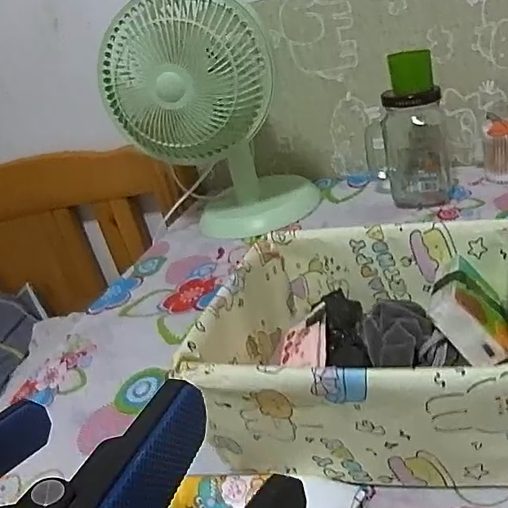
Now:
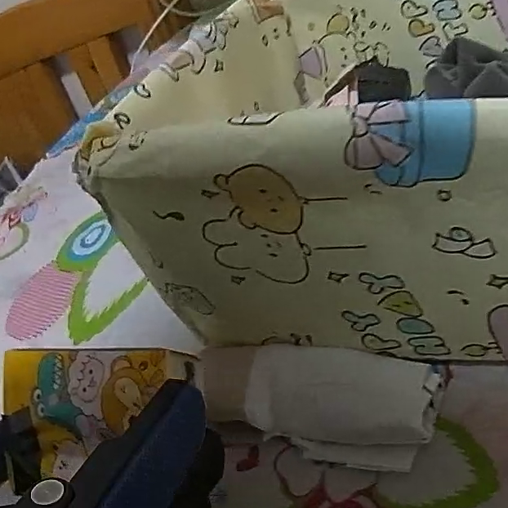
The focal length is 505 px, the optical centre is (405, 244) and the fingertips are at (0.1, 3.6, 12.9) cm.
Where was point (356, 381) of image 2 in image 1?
[319, 494]
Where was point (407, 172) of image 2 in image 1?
[339, 398]
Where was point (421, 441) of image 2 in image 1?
out of view
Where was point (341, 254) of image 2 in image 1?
[311, 429]
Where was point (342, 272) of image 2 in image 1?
[311, 437]
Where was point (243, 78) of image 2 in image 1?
[255, 307]
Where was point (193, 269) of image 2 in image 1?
[233, 430]
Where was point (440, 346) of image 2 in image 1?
[366, 476]
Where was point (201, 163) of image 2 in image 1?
[242, 386]
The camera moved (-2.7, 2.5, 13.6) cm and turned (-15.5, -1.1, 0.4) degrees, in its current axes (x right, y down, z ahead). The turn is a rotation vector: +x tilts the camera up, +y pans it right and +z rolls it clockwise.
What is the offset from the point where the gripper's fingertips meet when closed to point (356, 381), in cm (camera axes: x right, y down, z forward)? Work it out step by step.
Match in image 1: (319, 494)
Lens distortion: too large to triangulate
Depth ≈ 15.3 cm
Right of the camera ≈ -1.5 cm
Down from the camera ≈ 4.3 cm
Offset = (right, down, depth) − fingertips = (-1.5, 4.3, 15.3) − (0.1, 3.6, 12.9) = (-1.6, 0.7, 2.4) cm
Between the fingers? no
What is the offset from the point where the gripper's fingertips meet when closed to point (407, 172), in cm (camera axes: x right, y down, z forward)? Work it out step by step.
Match in image 1: (339, 398)
Lens distortion: too large to triangulate
Depth ≈ 11.1 cm
Right of the camera = (x − centre x) × depth / focal length = (407 − 405) × 11.1 / 505 = 0.0 cm
Down from the camera = (y − centre y) × depth / focal length = (172 − 244) × 11.1 / 505 = -1.6 cm
Offset = (right, down, depth) − fingertips = (0.0, -1.6, 11.1) − (0.1, 3.6, 12.9) = (-0.1, -5.2, -1.8) cm
Between the fingers? no
